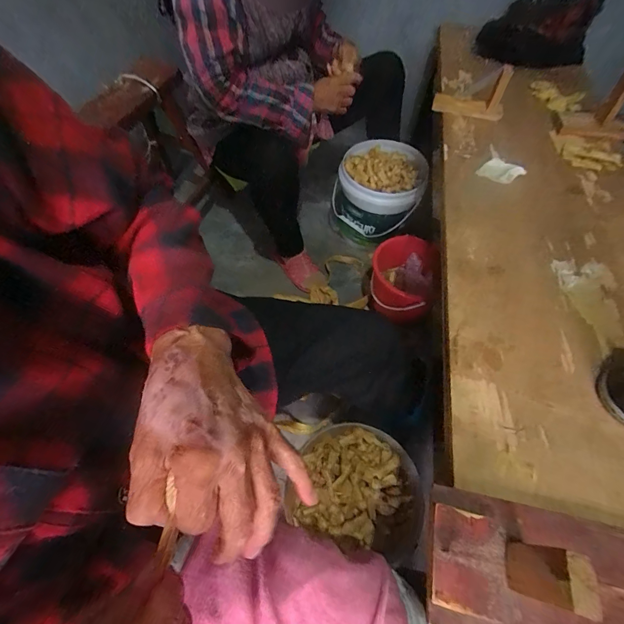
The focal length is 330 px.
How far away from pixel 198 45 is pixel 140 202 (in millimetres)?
674

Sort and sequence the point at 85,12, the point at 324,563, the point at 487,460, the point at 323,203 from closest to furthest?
the point at 324,563, the point at 487,460, the point at 85,12, the point at 323,203

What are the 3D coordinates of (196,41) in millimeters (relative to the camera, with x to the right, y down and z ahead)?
(-253, -594, 733)

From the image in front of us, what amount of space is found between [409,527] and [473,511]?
0.965 ft

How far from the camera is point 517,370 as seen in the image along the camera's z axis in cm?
45.1

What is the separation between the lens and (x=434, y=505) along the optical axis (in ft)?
1.137

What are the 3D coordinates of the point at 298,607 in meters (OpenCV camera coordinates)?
(-0.012, 0.260, 0.294)

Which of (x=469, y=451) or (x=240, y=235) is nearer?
(x=469, y=451)

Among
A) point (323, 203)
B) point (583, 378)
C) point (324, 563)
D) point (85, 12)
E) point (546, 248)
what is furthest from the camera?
point (323, 203)

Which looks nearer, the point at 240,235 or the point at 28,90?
the point at 28,90

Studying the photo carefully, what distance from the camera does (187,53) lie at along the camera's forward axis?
2.455ft

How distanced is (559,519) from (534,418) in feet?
0.360

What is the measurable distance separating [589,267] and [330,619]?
622 millimetres

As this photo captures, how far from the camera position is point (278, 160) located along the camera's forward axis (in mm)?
889

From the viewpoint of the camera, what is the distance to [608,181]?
0.680 meters

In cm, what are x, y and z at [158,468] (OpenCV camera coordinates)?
(-8.8, 9.0, 19.1)

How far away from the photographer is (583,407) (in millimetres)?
429

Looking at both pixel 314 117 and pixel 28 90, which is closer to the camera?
pixel 28 90

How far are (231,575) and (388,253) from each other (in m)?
0.895

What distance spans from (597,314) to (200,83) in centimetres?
91.0

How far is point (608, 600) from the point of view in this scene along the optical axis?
1.030 feet

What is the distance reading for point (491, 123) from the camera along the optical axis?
2.591 feet

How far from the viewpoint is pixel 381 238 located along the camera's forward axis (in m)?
1.141
